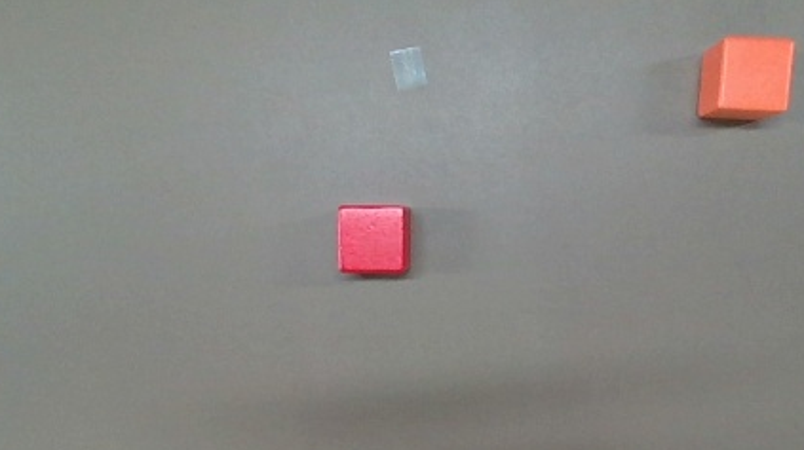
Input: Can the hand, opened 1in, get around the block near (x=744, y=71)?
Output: No.
